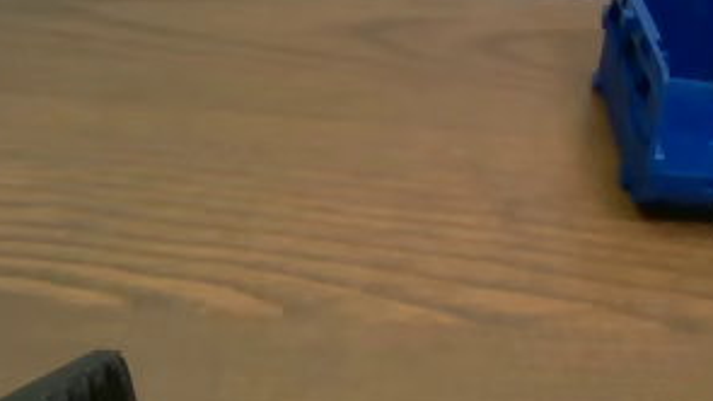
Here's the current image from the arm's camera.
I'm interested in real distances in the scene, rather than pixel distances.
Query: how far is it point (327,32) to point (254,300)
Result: approx 0.245 meters
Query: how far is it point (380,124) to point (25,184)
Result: approx 0.175 meters
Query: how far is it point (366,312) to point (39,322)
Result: approx 0.123 meters
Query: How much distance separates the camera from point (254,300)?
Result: Depth: 0.339 meters.
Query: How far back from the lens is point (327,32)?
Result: Close to 0.529 meters.
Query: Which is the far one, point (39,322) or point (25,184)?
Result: Farther: point (25,184)
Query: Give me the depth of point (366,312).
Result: The depth is 0.333 meters.
